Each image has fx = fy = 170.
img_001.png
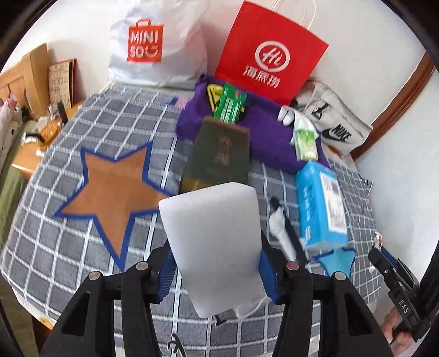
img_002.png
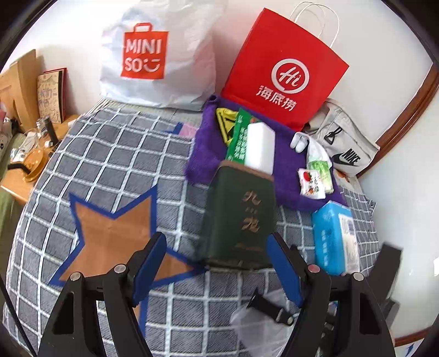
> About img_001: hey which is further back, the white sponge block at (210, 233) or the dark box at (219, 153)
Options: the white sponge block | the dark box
the dark box
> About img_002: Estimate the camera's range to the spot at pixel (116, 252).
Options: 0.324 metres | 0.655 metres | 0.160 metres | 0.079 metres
0.160 metres
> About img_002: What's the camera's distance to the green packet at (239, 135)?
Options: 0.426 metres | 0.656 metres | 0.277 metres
0.277 metres
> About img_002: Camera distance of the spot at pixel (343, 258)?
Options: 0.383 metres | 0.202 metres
0.202 metres
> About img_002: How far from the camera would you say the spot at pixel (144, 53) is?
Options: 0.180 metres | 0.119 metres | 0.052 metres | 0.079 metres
0.180 metres
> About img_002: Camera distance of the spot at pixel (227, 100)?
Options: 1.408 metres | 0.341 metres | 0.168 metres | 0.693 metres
0.341 metres
